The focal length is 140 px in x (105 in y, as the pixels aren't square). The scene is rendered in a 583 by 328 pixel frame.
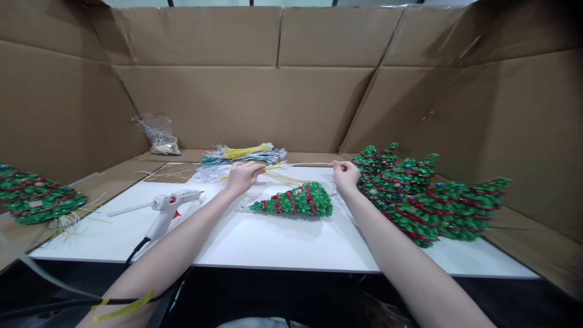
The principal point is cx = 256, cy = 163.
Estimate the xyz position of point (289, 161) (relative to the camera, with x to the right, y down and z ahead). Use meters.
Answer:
(0.144, -0.010, 0.622)

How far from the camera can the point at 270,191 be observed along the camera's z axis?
423mm

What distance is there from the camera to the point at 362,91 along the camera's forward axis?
536 millimetres

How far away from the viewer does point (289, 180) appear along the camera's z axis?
1.563 ft

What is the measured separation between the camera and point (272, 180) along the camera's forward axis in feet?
1.578

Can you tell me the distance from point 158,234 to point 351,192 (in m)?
0.406

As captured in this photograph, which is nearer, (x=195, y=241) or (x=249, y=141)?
(x=195, y=241)

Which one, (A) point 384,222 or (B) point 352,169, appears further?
(B) point 352,169

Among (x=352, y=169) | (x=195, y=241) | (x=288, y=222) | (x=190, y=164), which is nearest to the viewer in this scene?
(x=195, y=241)

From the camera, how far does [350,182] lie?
329 mm

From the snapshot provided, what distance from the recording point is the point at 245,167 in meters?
0.339

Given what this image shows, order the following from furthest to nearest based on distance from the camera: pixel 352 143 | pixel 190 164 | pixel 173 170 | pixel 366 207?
pixel 352 143
pixel 190 164
pixel 173 170
pixel 366 207

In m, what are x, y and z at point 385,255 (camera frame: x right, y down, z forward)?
(0.205, 0.196, 0.227)

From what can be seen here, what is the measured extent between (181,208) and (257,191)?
204mm

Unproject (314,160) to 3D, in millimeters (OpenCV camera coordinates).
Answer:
(254, -13, 625)

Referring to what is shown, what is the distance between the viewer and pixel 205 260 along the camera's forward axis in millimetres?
242

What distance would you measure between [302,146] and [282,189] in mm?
372

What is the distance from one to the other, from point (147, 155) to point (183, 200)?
0.517 metres

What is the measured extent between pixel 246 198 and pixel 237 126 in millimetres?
435

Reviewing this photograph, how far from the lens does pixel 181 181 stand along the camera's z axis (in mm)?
467

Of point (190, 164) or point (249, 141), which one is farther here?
point (249, 141)

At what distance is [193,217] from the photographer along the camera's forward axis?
0.857 ft

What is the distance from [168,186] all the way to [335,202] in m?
0.496
